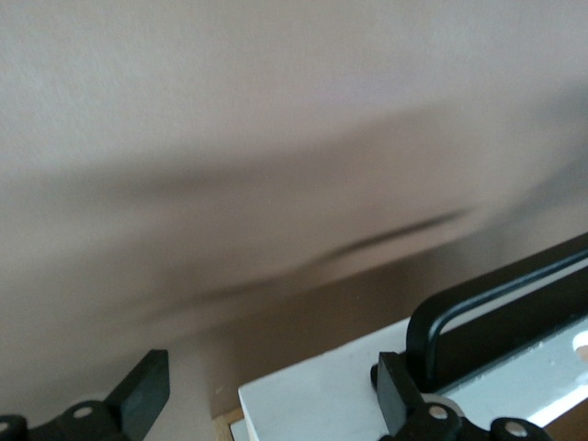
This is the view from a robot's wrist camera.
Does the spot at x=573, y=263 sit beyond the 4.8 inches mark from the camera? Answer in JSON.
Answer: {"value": true}
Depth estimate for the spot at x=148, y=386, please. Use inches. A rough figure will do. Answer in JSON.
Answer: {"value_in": 5}
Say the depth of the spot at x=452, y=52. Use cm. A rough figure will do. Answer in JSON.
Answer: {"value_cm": 31}
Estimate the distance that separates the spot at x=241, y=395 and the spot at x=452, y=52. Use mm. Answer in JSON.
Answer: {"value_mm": 320}
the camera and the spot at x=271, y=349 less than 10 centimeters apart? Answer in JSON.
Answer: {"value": false}
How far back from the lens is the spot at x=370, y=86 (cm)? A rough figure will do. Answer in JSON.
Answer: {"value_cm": 29}
